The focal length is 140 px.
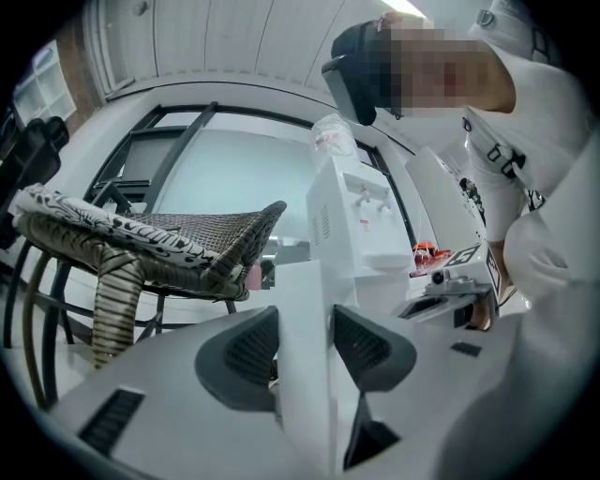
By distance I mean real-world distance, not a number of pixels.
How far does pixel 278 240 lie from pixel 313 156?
618 mm

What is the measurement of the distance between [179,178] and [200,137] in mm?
602

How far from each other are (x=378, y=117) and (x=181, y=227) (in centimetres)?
303.0

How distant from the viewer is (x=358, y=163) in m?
0.51

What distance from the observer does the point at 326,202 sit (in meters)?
0.49

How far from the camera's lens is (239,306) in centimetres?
49.0

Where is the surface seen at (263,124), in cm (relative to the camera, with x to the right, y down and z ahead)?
(-51.4, -149.6, 151.7)

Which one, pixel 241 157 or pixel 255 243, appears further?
pixel 241 157

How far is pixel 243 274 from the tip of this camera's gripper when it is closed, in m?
0.12

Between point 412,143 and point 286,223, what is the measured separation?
320.4 centimetres

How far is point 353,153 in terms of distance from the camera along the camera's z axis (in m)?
0.64

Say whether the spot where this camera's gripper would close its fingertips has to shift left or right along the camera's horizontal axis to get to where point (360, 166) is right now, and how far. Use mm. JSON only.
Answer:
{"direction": "right", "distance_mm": 217}

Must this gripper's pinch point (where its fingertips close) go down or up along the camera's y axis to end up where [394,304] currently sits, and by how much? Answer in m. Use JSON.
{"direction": "down", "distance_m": 0.129}

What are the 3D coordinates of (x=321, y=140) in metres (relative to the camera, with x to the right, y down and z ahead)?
(0.093, -0.516, 0.652)

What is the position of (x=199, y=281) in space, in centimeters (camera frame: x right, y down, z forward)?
(-9.0, 3.8, 10.4)

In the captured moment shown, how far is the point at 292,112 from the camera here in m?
1.59

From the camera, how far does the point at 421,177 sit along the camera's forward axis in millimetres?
1371

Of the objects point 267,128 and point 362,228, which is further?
point 267,128

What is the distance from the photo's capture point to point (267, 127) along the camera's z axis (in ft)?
4.95

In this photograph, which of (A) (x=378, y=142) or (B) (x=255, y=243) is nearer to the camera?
(B) (x=255, y=243)

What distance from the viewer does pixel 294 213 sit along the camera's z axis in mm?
1147

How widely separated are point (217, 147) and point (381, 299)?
168.7 centimetres

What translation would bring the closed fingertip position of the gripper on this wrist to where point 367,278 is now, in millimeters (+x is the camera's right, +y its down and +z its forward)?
(150, 47, 217)

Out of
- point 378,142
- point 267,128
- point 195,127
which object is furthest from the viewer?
point 378,142

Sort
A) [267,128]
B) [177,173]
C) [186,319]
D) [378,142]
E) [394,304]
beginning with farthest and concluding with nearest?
1. [378,142]
2. [267,128]
3. [177,173]
4. [186,319]
5. [394,304]

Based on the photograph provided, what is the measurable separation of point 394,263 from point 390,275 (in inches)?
1.32

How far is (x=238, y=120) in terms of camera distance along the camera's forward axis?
1.41 m
